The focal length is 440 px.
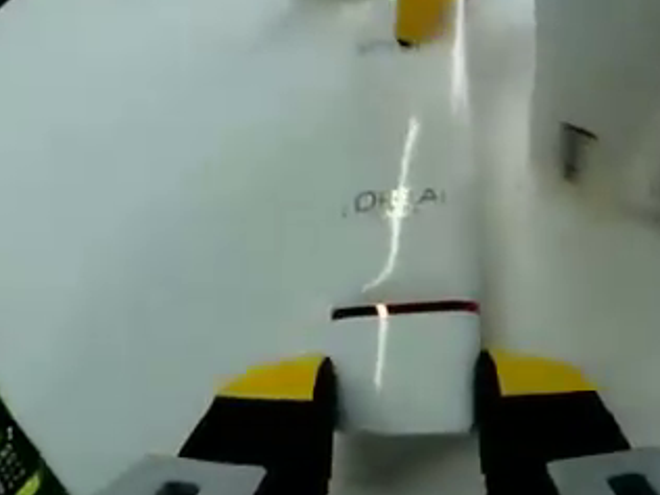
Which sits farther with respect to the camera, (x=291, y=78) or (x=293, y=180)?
(x=291, y=78)

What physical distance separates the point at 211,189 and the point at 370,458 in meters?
0.128

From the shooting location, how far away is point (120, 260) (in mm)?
186

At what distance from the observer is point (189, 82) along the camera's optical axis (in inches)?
9.44

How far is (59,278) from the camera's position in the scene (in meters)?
0.192

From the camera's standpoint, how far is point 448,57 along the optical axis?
151mm

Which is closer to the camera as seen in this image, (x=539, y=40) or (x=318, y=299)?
(x=539, y=40)

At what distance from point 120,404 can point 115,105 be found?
18.9 centimetres

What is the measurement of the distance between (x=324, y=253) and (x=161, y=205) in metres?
0.086

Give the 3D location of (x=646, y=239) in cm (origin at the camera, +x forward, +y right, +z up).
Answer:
(12.4, 10.7, -0.2)

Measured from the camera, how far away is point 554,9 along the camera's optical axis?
8.2 cm

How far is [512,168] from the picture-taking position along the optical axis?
15.3 cm

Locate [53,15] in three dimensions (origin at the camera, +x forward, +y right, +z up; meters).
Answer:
(0.428, -0.368, 0.265)

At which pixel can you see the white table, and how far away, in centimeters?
(128,157), 22.1 centimeters

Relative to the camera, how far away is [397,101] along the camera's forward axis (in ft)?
0.484

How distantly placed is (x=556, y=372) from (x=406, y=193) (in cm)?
6.6

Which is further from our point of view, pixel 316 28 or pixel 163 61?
pixel 163 61

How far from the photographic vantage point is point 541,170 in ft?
0.479
